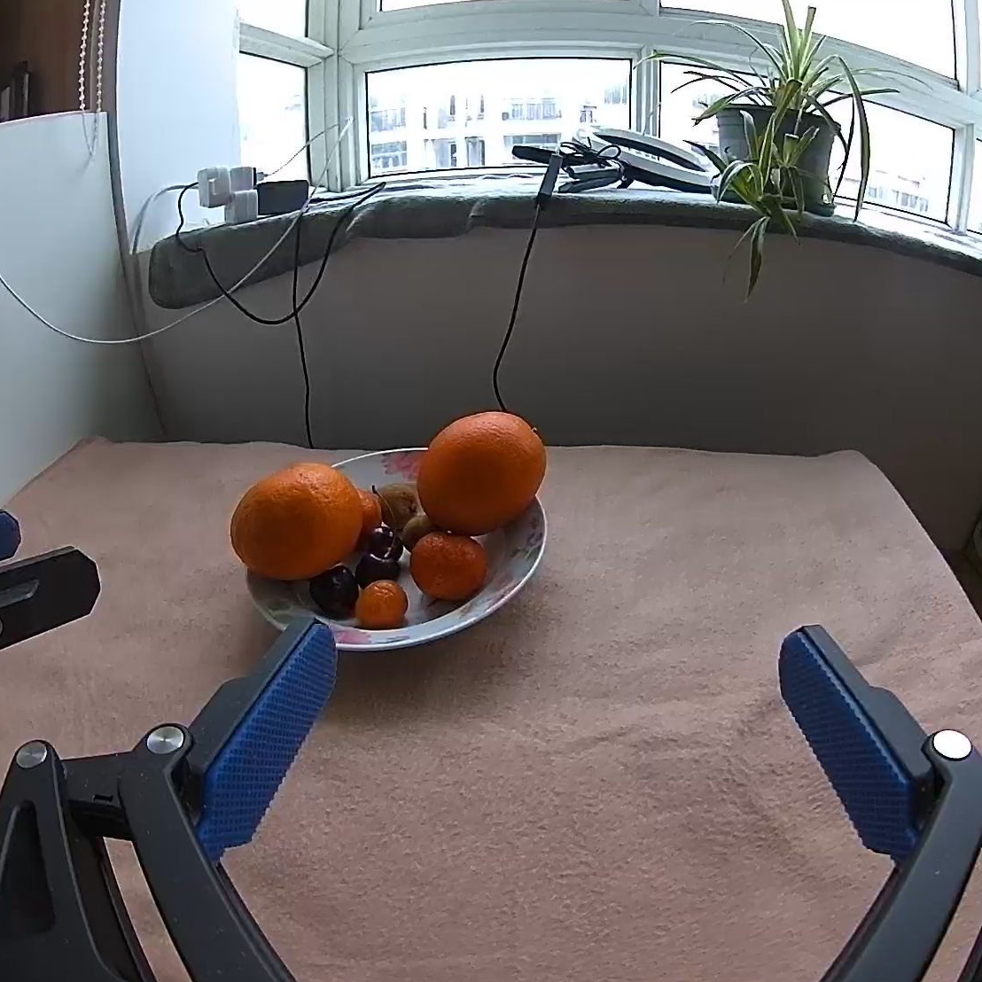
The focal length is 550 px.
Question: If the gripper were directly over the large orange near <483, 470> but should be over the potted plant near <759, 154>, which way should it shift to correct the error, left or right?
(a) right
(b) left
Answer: (a) right

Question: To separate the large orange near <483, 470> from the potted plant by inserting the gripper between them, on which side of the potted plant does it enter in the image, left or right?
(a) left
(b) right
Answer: (a) left

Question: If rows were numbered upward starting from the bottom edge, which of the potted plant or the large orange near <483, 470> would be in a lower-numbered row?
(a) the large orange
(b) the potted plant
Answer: (a) the large orange

